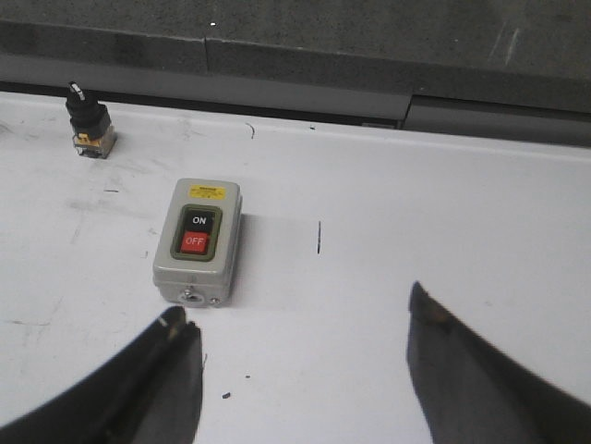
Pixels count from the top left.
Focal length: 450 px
Current distance from fingertips to the switch box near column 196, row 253? Answer: about 9.5 inches
